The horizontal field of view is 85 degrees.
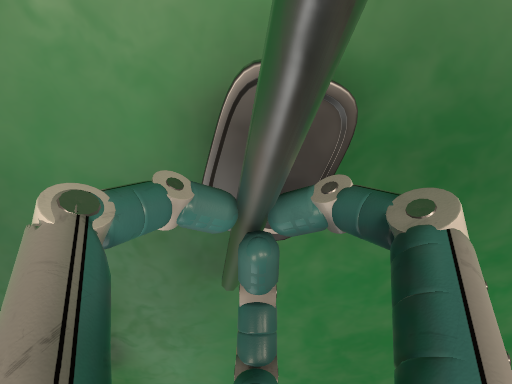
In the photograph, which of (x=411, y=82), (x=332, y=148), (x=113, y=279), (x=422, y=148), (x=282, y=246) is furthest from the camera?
(x=113, y=279)

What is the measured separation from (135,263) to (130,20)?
20.0 cm

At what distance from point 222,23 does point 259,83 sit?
0.405ft

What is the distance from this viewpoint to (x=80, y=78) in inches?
7.02

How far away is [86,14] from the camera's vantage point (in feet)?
0.525

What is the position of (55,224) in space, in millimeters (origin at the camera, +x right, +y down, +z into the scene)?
(-46, 7, 65)

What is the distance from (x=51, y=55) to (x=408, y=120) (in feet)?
0.764

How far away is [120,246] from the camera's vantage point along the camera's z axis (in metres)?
0.254

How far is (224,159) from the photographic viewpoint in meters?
0.150

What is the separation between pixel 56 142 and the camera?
0.201 metres

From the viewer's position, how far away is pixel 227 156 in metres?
0.149

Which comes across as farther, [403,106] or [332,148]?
[403,106]

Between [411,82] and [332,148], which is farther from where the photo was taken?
[411,82]

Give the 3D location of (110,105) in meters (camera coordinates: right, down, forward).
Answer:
(-0.097, -0.058, 0.187)

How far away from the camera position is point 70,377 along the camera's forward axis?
45 mm

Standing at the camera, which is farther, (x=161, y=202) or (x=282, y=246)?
(x=282, y=246)

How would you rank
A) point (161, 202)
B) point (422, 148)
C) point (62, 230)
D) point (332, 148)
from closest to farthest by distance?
point (62, 230), point (161, 202), point (332, 148), point (422, 148)

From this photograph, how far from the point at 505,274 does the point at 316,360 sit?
230 millimetres

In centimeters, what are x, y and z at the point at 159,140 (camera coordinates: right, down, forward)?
(-6.9, -3.7, 20.1)

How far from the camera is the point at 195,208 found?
0.103 m

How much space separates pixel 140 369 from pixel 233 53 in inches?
15.72

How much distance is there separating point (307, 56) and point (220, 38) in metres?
0.137

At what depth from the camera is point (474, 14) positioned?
16.1cm
